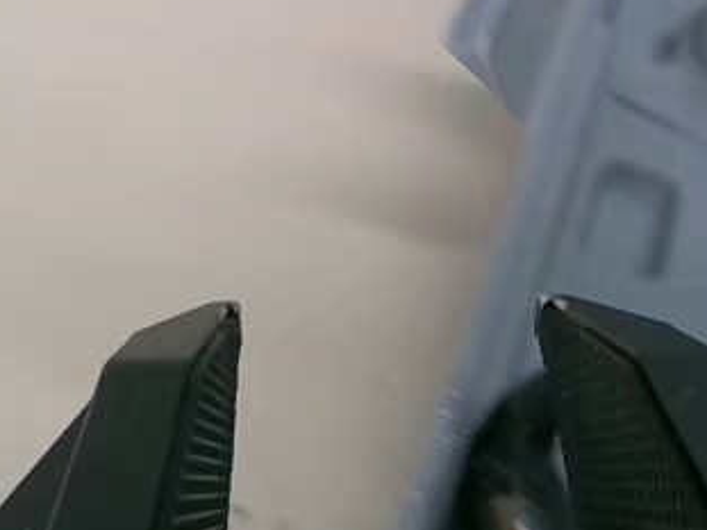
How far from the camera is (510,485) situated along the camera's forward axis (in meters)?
0.12

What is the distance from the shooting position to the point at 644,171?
0.541 feet

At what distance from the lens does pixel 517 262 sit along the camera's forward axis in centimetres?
14.4

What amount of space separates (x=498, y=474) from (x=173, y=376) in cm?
6.3

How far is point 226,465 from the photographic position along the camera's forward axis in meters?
0.09

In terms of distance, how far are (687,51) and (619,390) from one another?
123mm

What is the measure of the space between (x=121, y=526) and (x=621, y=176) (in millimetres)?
126

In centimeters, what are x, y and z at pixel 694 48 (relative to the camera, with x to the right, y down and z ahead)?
(6.8, -4.3, 18.1)

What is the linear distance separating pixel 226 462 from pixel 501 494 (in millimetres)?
47

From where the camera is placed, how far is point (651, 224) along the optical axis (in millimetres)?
159

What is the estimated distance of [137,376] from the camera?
7.3 cm

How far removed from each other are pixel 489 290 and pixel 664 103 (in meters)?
0.06

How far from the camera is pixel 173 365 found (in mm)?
75

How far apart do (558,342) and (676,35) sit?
11.0 centimetres

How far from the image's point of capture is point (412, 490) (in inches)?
4.79

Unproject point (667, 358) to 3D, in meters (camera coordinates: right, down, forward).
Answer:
(0.026, 0.008, 0.076)

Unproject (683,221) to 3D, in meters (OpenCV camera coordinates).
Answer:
(0.058, -0.008, 0.160)

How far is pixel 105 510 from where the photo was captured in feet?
0.20
